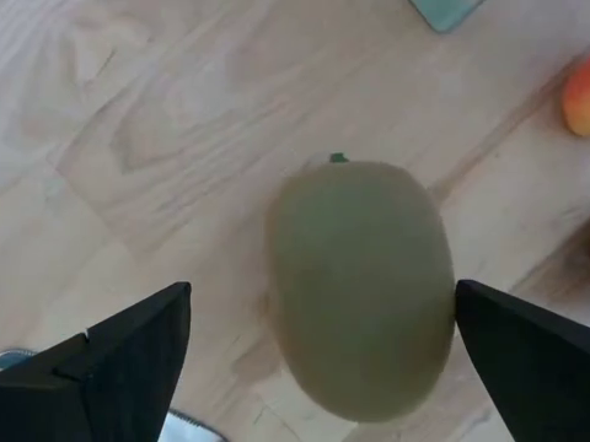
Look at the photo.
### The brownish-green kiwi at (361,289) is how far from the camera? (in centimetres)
10.8 centimetres

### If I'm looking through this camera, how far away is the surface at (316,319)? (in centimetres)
11.1 centimetres

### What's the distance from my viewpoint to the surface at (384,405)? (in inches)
4.3 inches

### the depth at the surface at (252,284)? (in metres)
0.134 metres

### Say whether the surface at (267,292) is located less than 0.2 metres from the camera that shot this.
Yes

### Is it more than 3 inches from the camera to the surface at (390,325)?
Yes

